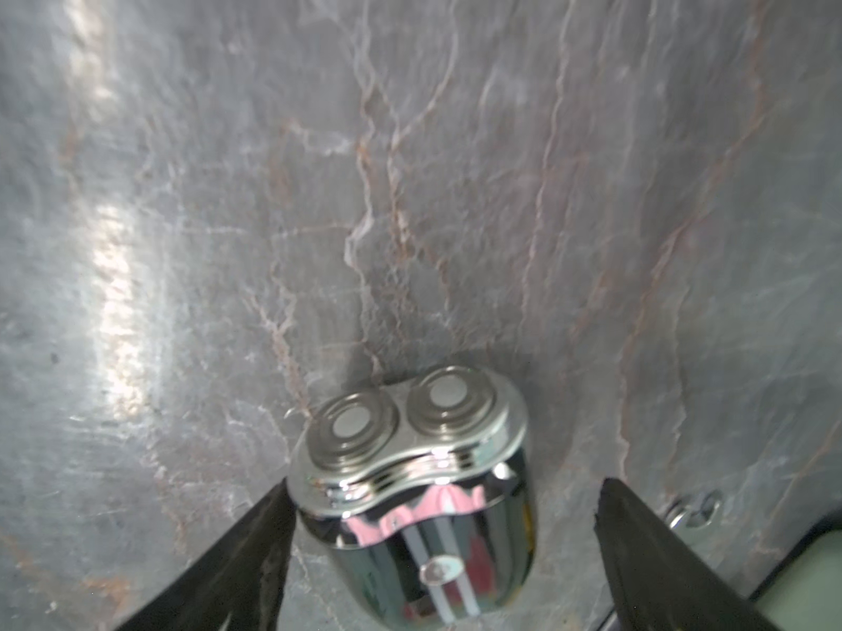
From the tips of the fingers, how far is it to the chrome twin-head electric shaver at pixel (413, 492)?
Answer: ~0.026 metres
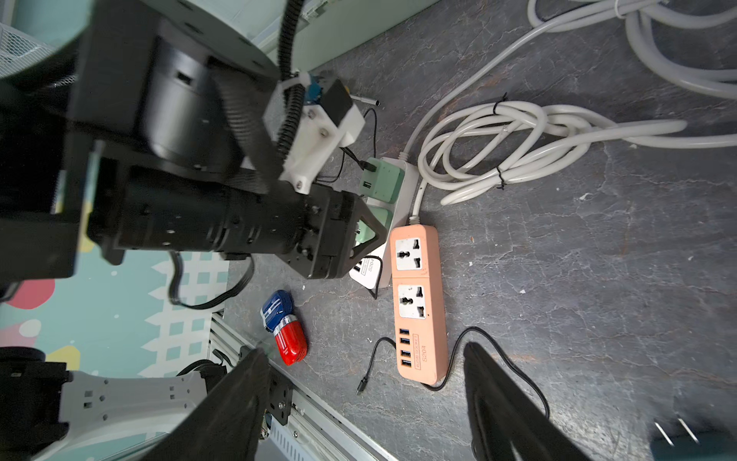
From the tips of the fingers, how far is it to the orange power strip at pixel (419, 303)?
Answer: ~0.203 metres
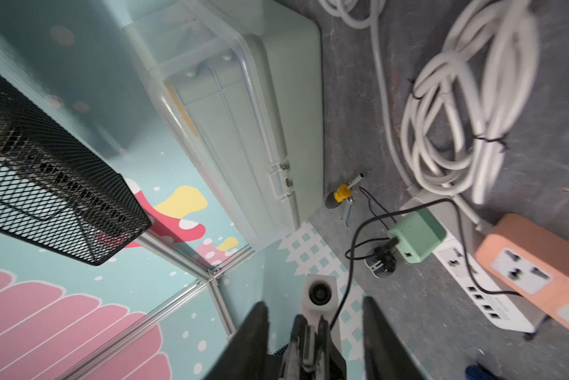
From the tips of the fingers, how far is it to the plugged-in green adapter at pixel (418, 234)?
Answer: ~0.176 metres
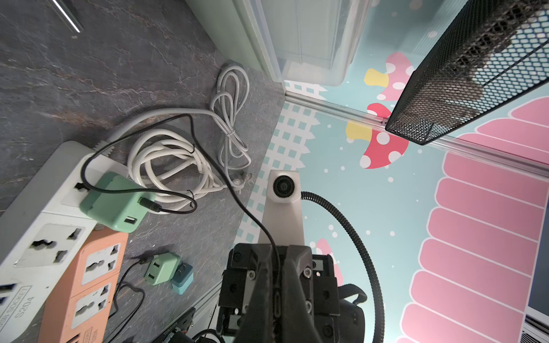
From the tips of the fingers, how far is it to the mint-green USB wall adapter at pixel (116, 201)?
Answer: ~0.167 metres
